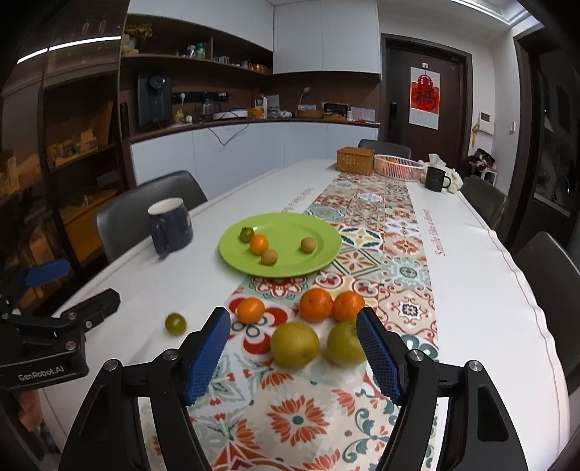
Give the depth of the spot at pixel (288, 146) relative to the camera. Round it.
204 cm
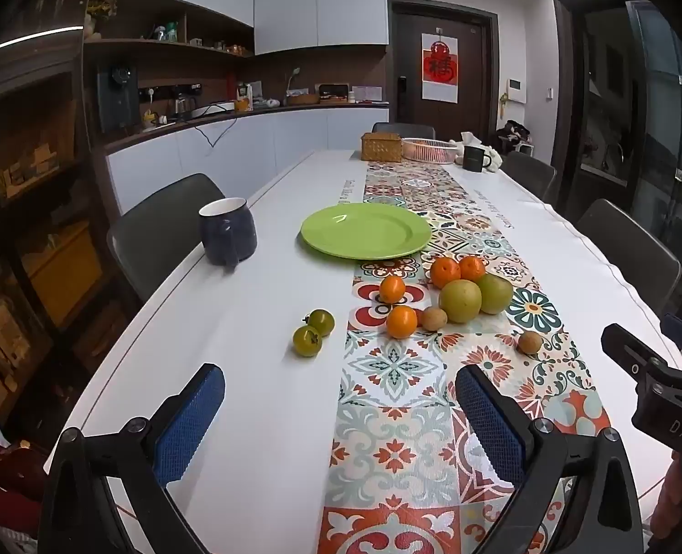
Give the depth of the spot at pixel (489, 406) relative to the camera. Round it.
8 cm
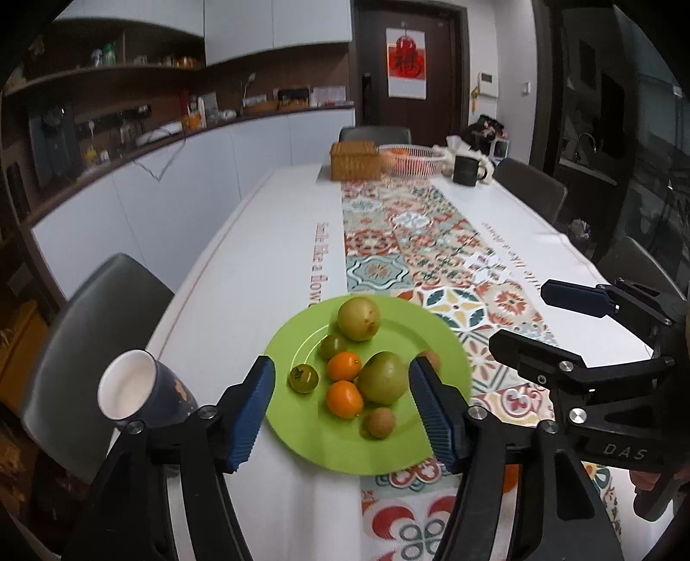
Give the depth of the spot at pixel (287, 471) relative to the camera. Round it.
20 cm
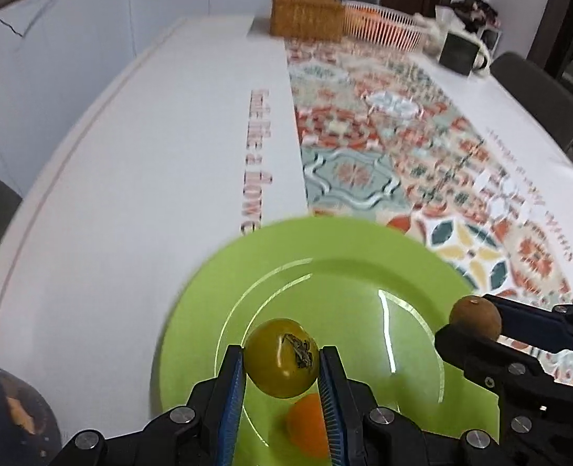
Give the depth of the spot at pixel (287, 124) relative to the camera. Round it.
36 cm
